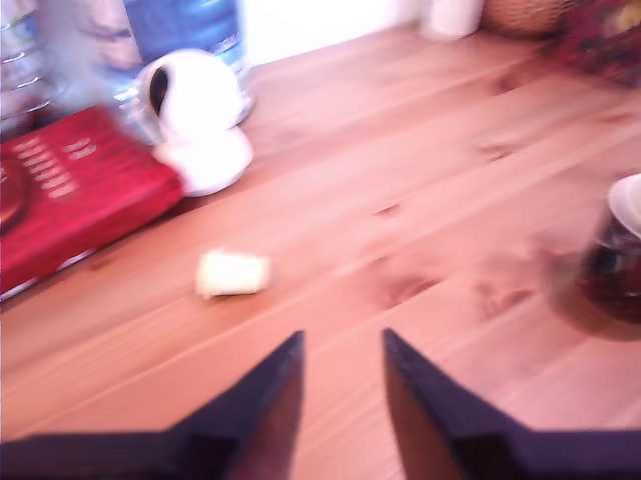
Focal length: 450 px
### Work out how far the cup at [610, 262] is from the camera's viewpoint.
I'd say 30.9 cm.

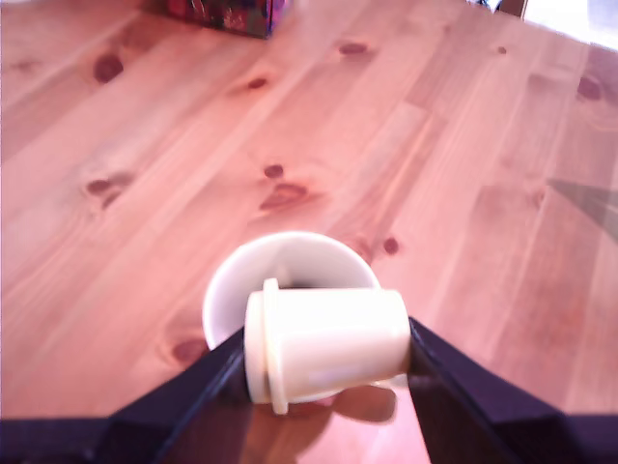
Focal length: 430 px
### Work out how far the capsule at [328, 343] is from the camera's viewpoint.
I'd say 10.4 cm.

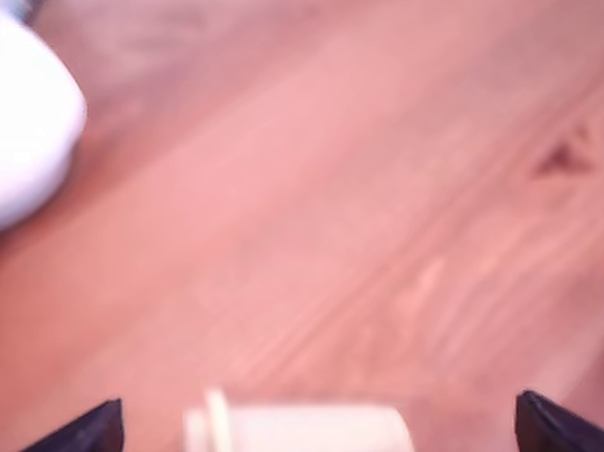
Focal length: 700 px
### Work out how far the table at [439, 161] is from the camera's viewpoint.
I'd say 22.0 cm.

